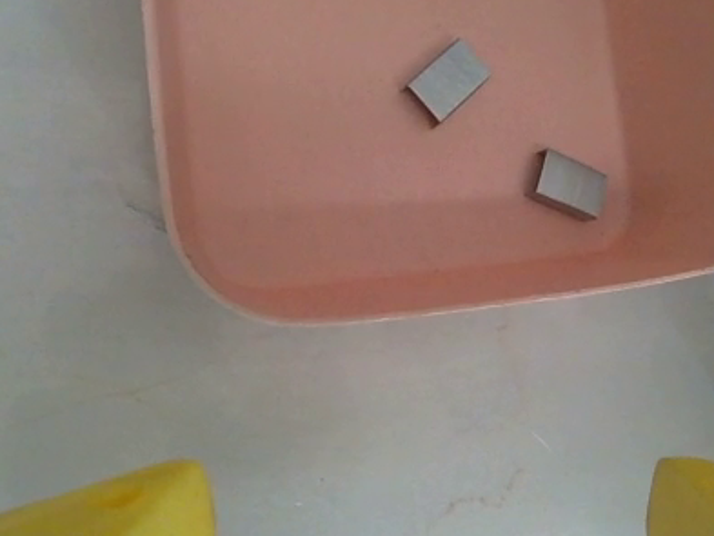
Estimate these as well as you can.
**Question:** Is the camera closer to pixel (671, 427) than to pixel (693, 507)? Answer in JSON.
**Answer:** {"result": false}

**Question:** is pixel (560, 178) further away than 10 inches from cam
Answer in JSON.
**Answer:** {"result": false}

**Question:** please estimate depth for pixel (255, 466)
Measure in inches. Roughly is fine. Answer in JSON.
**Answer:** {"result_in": 6}

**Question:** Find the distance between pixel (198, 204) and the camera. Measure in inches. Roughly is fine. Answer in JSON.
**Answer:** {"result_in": 6}

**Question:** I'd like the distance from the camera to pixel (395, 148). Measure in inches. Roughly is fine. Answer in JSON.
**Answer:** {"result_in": 7}

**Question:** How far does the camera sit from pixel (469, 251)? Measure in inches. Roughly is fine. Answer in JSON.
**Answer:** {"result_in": 7}

